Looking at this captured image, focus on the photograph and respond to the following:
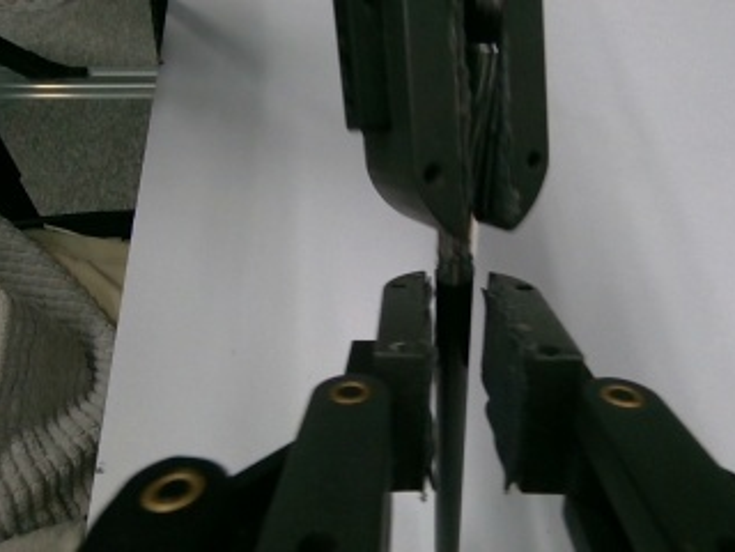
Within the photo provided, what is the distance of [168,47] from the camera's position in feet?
0.922

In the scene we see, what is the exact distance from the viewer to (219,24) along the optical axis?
28.9 centimetres

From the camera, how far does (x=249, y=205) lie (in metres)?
0.234

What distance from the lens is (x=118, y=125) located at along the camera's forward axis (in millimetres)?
1144

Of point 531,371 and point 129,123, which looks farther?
point 129,123

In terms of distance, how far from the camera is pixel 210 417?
19.0cm

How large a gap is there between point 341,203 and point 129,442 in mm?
129

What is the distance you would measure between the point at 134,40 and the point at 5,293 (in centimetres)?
125.6

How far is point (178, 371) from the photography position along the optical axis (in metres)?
0.199

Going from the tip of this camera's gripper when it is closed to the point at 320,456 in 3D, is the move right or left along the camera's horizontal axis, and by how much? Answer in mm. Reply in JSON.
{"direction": "left", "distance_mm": 23}

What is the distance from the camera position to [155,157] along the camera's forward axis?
0.809ft

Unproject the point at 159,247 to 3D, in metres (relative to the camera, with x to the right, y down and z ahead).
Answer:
(-0.090, -0.013, 0.224)

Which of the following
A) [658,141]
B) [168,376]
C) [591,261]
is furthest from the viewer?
[658,141]

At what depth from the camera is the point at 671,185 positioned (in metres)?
0.238

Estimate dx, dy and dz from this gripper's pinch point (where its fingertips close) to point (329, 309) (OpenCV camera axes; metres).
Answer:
(-0.033, 0.007, 0.098)

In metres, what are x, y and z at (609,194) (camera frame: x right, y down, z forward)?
(0.119, -0.040, 0.236)

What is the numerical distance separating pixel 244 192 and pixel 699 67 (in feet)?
0.879

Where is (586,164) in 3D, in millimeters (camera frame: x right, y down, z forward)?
(111, -56, 244)

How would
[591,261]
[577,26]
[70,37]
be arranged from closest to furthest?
[591,261], [577,26], [70,37]

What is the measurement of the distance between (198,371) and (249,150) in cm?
11.0

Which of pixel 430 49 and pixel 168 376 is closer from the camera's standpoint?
pixel 430 49

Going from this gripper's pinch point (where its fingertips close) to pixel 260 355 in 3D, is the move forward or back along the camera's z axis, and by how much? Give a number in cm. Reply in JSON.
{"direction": "forward", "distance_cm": 9.0}

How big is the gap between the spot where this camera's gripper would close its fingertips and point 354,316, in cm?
10.0

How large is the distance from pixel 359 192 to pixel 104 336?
0.533ft

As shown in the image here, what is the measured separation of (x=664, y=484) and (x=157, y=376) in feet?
0.614

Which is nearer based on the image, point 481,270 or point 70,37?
point 481,270

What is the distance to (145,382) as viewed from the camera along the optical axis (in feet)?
0.645
